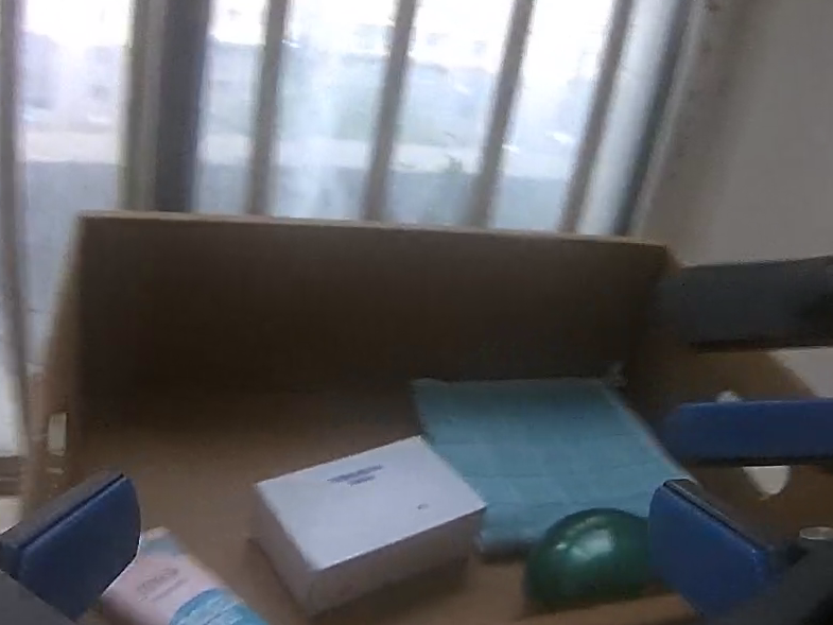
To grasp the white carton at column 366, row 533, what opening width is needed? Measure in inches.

Around 2.6 in, I'd say.

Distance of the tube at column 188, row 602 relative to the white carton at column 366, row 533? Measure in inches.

They're about 3.3 in apart.

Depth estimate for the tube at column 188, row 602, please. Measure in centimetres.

It's about 30.7 cm away.

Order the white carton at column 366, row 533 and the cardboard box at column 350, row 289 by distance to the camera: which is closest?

I'd say the white carton.

